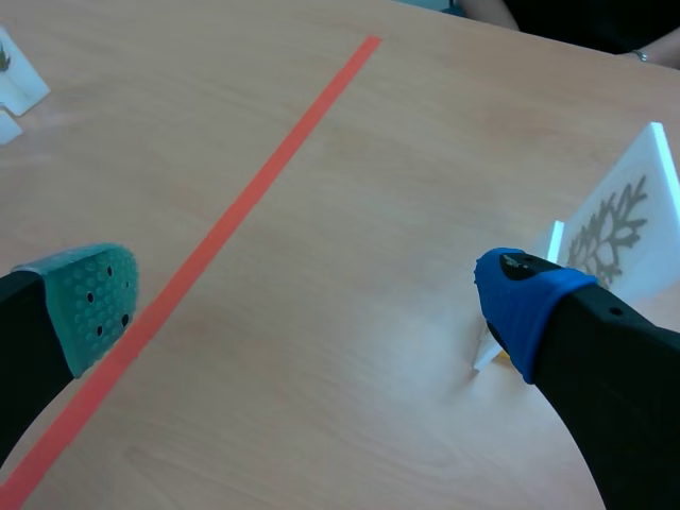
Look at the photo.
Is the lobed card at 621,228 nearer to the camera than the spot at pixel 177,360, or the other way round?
I'd say the lobed card at 621,228.
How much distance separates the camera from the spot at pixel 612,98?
48.0 cm, roughly.
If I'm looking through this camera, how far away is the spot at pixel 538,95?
Close to 48.2 cm.
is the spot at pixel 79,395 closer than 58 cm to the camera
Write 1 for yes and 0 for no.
1
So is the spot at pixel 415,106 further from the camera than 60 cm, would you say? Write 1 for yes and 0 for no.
0
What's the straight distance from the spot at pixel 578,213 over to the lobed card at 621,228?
Straight line: 6.4 cm.
